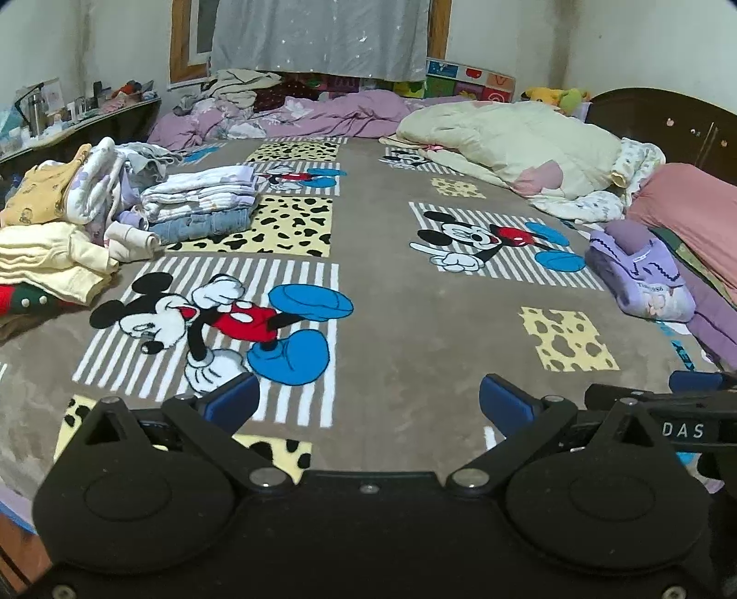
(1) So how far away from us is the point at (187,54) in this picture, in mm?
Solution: 1396 millimetres or so.
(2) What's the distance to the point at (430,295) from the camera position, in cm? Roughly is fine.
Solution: Maybe 50 centimetres.
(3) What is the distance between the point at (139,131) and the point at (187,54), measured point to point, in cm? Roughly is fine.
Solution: approx 55 centimetres
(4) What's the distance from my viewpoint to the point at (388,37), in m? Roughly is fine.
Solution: I'd estimate 1.36 metres.
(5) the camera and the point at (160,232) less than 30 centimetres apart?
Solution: no
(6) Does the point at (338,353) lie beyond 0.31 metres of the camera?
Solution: yes
